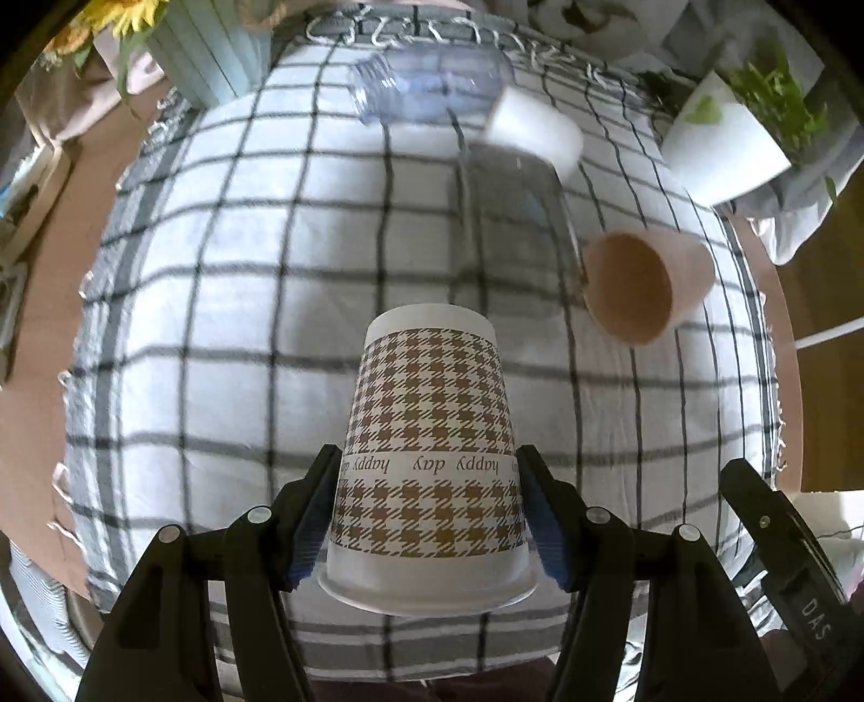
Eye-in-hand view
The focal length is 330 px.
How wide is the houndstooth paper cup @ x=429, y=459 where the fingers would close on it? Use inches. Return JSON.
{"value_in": 2.0}

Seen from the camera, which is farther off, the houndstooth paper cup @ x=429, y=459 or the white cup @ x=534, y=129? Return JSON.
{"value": "white cup"}

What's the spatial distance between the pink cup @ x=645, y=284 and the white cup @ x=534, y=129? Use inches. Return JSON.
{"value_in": 4.7}

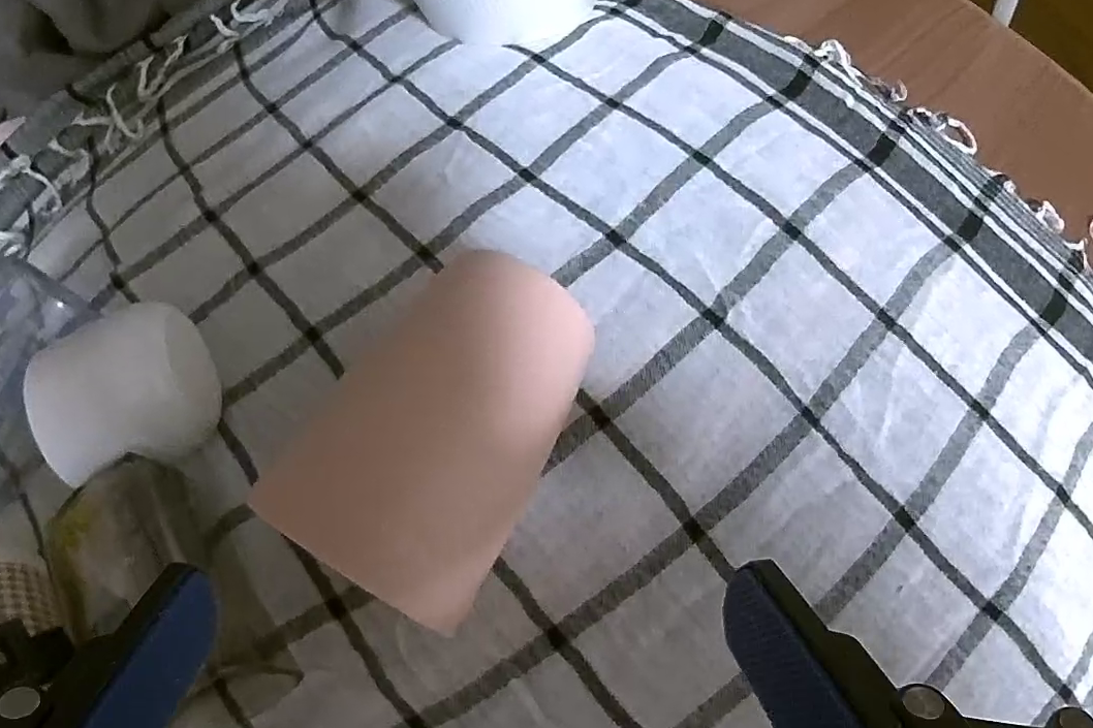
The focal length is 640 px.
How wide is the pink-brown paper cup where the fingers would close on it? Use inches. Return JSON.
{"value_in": 2.6}

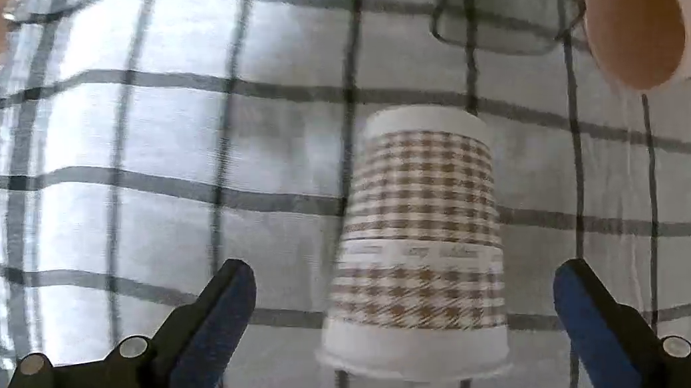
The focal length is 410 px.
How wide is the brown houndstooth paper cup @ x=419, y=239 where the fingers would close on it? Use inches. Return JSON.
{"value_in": 2.3}

